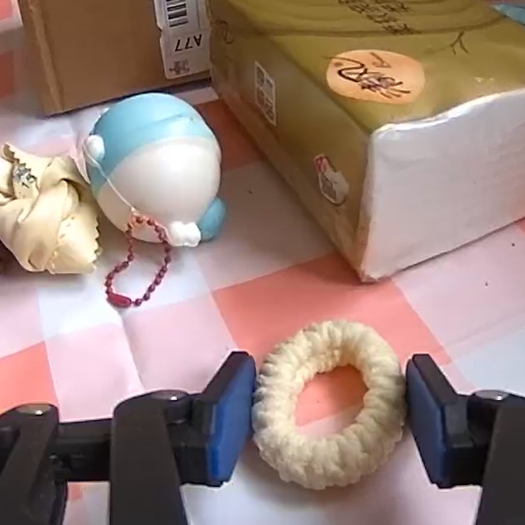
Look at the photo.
Treating the image as a 2D array with row 0 at the bottom, is the cream knitted scrunchie in a lower-numbered row than the blue-white squishy toy?
=> yes
Spin the picture half a turn in its own plane. Which side of the cream knitted scrunchie is the blue-white squishy toy on then, left or right?
=> right
With zero at the image's left edge, would a horizontal ruler reading at the blue-white squishy toy exceed one at the cream knitted scrunchie?
=> no
Treated as a south-up map, would the blue-white squishy toy lie to the south of the cream knitted scrunchie?
=> yes
